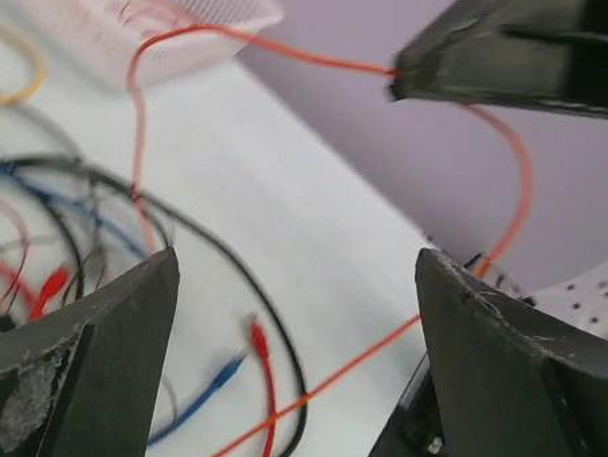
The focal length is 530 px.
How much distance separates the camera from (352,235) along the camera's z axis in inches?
27.66

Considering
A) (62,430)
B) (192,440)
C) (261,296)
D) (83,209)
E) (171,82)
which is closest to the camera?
(62,430)

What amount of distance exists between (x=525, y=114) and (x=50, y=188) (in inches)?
24.28

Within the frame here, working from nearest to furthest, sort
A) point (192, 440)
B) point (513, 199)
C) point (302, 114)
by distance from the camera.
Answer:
point (192, 440), point (513, 199), point (302, 114)

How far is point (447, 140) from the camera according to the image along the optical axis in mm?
803

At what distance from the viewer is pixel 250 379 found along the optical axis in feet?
1.566

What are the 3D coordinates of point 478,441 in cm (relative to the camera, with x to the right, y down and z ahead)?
(3.3, 4.0, 10.2)

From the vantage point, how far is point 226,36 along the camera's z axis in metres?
0.692

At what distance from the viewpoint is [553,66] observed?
0.167m

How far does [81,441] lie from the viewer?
0.087 metres

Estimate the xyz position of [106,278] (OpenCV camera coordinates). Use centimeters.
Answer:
(-17.3, 4.4, 46.2)

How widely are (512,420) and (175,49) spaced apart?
0.597 meters

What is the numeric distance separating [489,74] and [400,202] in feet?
2.390

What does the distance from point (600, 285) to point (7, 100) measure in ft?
1.965

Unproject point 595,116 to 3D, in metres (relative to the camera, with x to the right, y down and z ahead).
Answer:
(0.097, -0.037, 0.172)

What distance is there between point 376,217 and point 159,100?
0.342 metres

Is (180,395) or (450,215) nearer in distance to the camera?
(180,395)

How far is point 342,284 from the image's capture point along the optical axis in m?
0.629

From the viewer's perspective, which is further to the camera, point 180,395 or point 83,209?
point 83,209

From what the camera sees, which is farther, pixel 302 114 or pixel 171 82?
pixel 302 114

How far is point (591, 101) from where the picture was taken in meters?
0.172

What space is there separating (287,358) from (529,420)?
449mm

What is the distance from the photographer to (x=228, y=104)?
0.750 meters
